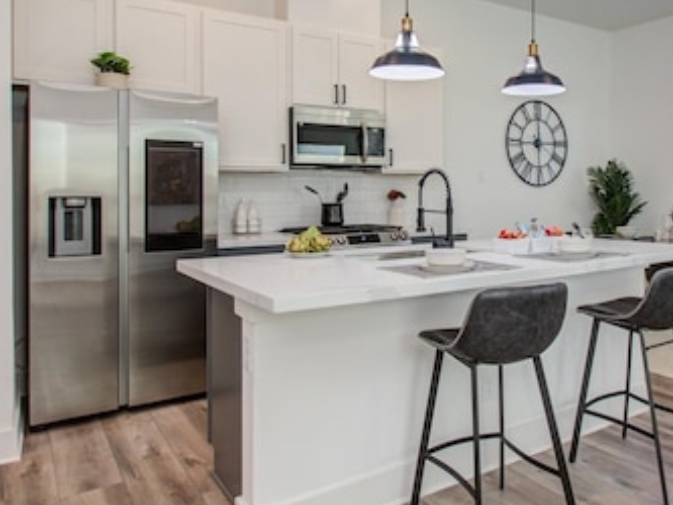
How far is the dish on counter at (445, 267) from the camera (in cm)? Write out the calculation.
Edge pixels: (420, 267), (474, 267)
Actual size ~ 20.5 cm
Apparent size = 474 - 420 = 54 px
Focal length ~ 600 px
Depth = focal length * actual size / apparent size = 600 * 20.5 / 54 = 227.8 cm
